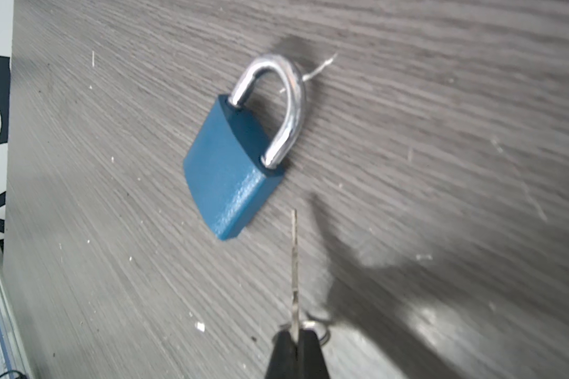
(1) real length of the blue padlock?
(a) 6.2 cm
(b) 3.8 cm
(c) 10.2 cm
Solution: a
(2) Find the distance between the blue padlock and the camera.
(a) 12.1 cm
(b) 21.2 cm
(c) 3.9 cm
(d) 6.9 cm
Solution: a
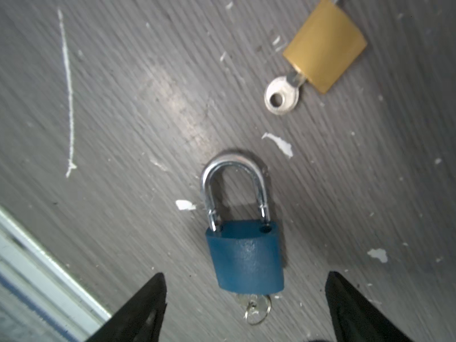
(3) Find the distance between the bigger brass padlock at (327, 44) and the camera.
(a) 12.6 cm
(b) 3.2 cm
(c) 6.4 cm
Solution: c
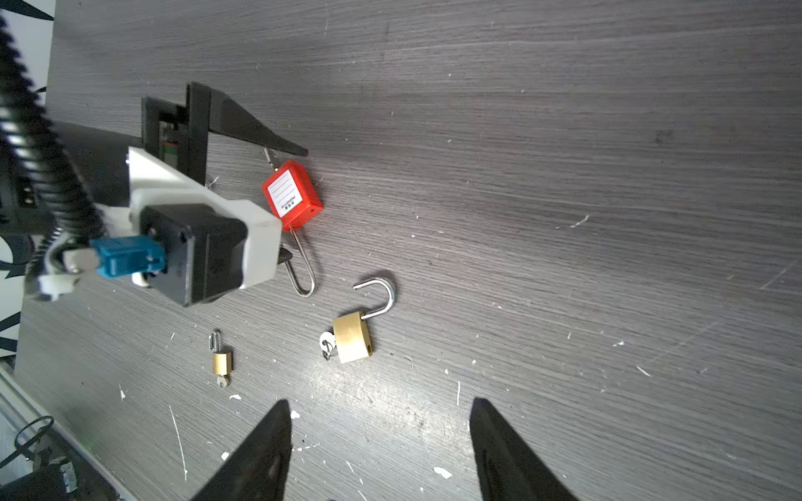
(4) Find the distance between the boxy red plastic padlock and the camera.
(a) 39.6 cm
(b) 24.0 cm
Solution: b
